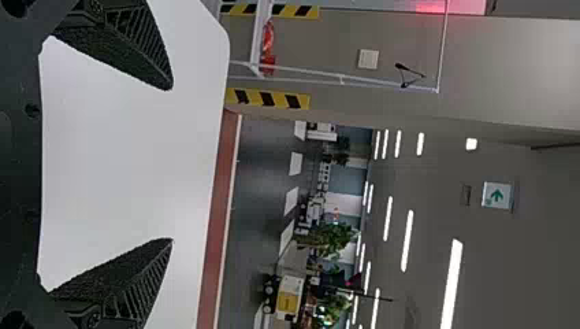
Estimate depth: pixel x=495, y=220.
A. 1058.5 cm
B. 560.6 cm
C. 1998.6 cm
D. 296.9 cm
D
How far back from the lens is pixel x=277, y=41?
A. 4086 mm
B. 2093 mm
B
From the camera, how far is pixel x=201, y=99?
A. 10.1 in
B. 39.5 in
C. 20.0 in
C
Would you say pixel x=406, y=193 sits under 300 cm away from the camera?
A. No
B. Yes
A
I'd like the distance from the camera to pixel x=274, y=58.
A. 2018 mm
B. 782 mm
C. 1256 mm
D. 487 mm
A
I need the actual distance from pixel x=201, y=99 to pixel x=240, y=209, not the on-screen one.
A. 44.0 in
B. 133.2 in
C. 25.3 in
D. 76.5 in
B
